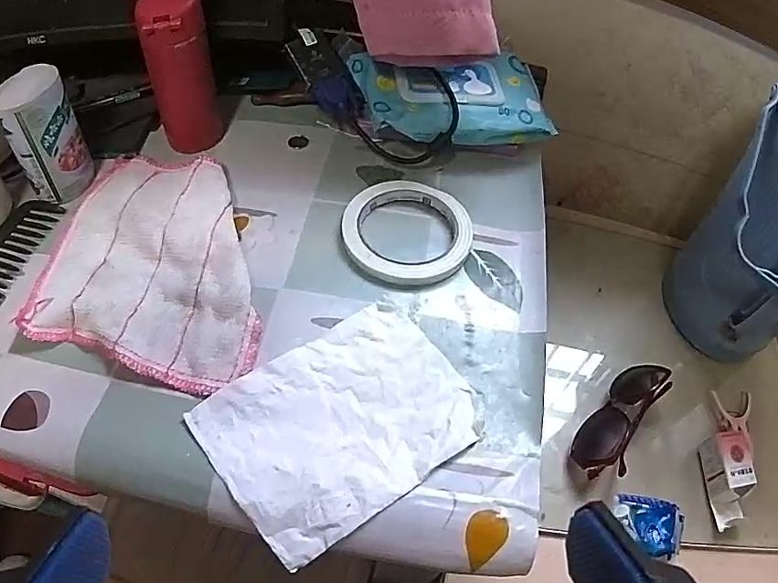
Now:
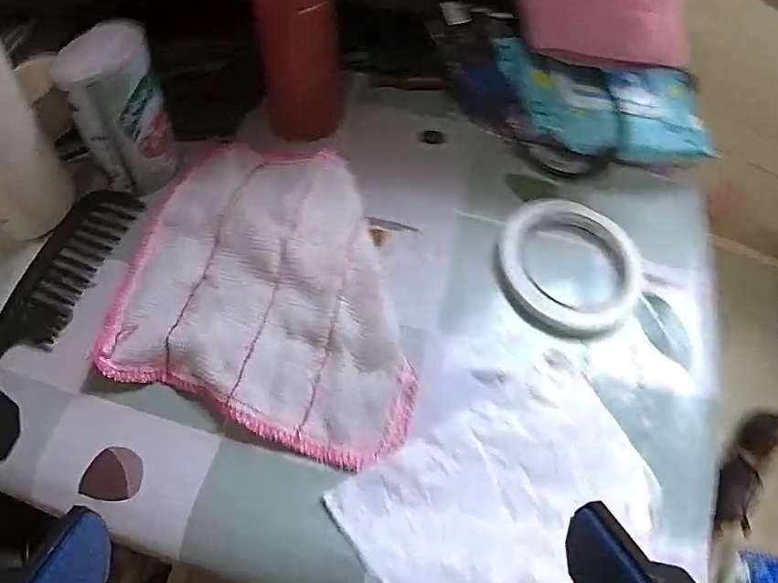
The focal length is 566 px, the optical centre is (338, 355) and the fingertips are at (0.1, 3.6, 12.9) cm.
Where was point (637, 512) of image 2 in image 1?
[460, 427]
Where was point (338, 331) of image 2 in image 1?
[201, 292]
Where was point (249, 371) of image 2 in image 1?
[131, 325]
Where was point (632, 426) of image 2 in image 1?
[457, 357]
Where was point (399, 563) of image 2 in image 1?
[239, 467]
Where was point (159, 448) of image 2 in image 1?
[63, 389]
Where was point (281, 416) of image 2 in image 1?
[155, 358]
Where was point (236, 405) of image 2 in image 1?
[120, 350]
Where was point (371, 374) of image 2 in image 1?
[226, 322]
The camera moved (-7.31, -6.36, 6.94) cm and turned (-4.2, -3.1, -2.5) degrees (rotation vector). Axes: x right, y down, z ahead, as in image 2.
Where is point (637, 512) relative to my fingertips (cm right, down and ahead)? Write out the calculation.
Same point in image 1: (460, 427)
Lens distortion: too large to triangulate
Estimated depth ~ 27.5 cm
Right of the camera ~ 16.7 cm
Down from the camera ~ 8.8 cm
Offset = (right, down, depth) - fingertips = (16.7, 8.8, 27.5) - (0.1, 3.6, 12.9) = (16.6, 5.2, 14.6) cm
If I closed now, would that point be between the fingertips? no
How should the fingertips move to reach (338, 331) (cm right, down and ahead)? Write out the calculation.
Same point in image 1: (201, 292)
Lens distortion: small
Without the rotation = (201, 292) rotated by (4.2, 3.1, 2.5) degrees = (235, 245)
Disparity in x = 235 - 338 = -103 px
Pixels from centre = 235 - 338 = -103 px
Depth = (focal length * move right - pixels from centre * move ahead) / disparity = (566 * (-7.31) - (-103) * 6.94) / (-103) = (-4137.46 - (-714.82)) / (-103) = -3422.64 / (-103) = 33.2 cm
Right of the camera = (x - centre x) * depth / focal length = (338 - 338) * 33.2 / 566 = 0.0 cm
Down from the camera = (y - centre y) * depth / focal length = (331 - 355) * 33.2 / 566 = -1.4 cm
Offset = (right, down, depth) - fingertips = (0.0, -1.4, 33.2) - (0.1, 3.6, 12.9) = (-0.1, -5.0, 20.3) cm
If I closed now, would that point be between the fingertips? no
